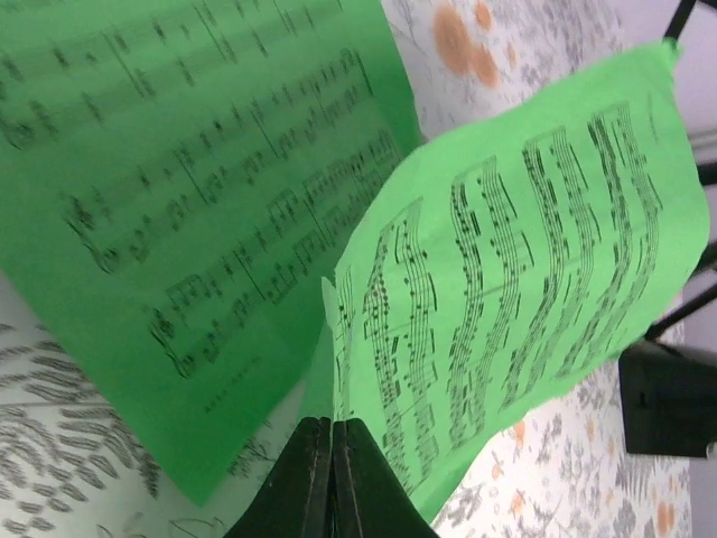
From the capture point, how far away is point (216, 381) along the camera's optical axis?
0.172m

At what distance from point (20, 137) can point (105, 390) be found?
0.078 metres

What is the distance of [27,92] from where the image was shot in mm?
133

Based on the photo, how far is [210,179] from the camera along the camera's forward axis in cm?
17.6

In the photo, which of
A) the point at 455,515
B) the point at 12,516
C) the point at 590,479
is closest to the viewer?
the point at 12,516

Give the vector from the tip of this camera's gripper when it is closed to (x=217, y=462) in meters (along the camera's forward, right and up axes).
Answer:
(0.074, -0.045, -0.035)

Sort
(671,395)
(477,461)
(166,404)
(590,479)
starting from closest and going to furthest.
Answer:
(166,404) → (477,461) → (590,479) → (671,395)

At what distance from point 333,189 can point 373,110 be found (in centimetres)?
5.6

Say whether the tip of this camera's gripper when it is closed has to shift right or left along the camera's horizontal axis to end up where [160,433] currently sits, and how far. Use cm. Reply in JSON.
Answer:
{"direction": "left", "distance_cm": 6.0}

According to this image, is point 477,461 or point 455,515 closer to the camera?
point 455,515

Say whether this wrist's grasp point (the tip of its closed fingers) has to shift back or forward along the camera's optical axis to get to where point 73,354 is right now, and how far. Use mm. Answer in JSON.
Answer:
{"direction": "forward", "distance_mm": 42}

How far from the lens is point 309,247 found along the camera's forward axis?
20.9cm

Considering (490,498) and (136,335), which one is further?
(490,498)

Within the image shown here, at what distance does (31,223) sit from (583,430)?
0.442m

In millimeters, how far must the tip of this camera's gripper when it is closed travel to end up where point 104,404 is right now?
90

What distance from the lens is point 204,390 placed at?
6.64 inches

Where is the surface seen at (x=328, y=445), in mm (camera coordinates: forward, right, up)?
(81, -5, -30)

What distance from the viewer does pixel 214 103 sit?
7.06 inches

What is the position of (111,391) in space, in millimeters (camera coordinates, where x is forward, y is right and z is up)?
(145, -77, -38)

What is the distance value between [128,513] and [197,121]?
135 mm

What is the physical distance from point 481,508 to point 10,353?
0.274 m

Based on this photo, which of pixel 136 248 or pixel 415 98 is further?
pixel 415 98

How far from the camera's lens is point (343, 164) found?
22.8 centimetres

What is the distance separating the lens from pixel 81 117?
14.4 centimetres

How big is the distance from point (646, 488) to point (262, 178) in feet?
1.882

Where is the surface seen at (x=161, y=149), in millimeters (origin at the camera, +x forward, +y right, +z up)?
(163, -68, 41)

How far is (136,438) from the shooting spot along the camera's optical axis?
152 millimetres
